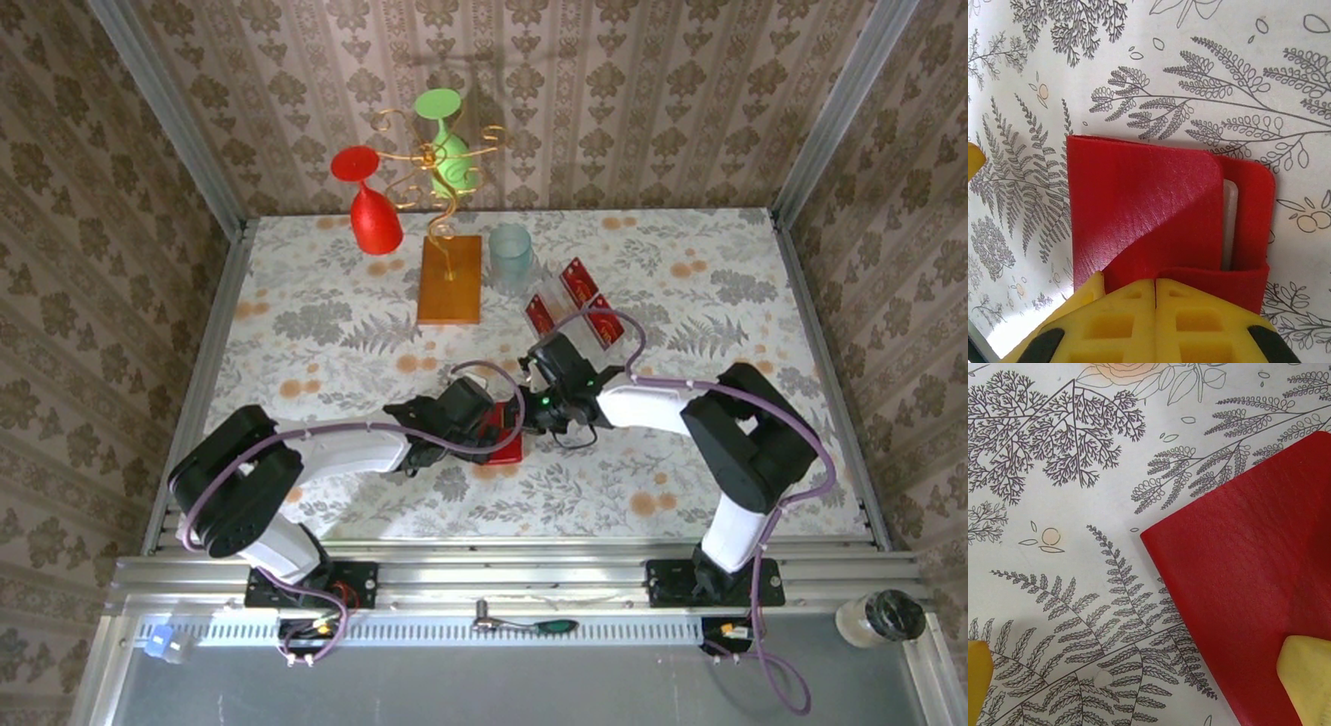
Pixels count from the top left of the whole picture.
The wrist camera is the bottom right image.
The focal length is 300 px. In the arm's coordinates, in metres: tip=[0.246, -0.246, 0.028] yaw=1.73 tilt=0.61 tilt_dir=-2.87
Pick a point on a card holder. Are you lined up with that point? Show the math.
Card holder: at (1265, 567)
Where the gripper would land if it went straight down: (1140, 643)
Error right in the image ≈ 0.043 m
Error up in the image ≈ 0.027 m
Image right, in the arm's axes = (cos(yaw), sin(yaw)) = (cos(1.73), sin(1.73)) = (-0.159, 0.987)
Image up, in the arm's axes = (-sin(yaw), cos(yaw)) = (-0.987, -0.159)
Move = error right × image right + error up × image up = 0.043 × (-0.159, 0.987) + 0.027 × (-0.987, -0.159) = (-0.033, 0.038) m
New position = tip + move = (0.246, -0.246) + (-0.033, 0.038) = (0.213, -0.208) m
Length of the move = √((-0.033)² + 0.038²) = 0.050 m
Lined up (within 0.02 m)? 0.050 ≥ 0.02, so no
